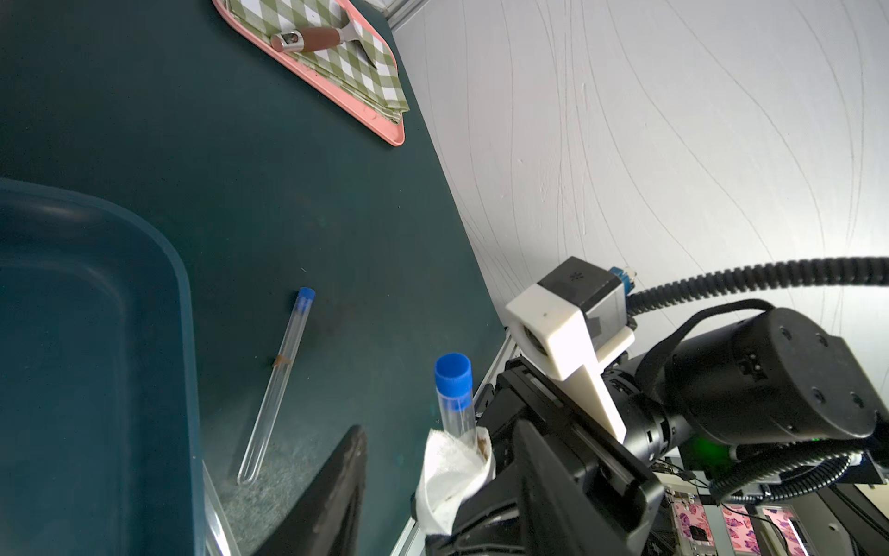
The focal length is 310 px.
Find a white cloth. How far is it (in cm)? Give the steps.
Pixel: (458, 470)
Endpoints: (421, 473), (481, 486)
Size in the image = sqrt((481 - 421)**2 + (486 - 473)**2) = 61 px
Real size ~ 3.0 cm
Distance from the camera = focal length * real size / size in the image = 310 * 3.0 / 61 = 15.2 cm
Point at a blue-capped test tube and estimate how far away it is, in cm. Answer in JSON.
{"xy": [260, 435], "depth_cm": 25.4}
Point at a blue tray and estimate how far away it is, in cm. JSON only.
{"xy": [100, 437], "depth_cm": 18.3}
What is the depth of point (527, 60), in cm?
60.2
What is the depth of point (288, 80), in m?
0.383
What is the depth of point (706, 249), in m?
0.556
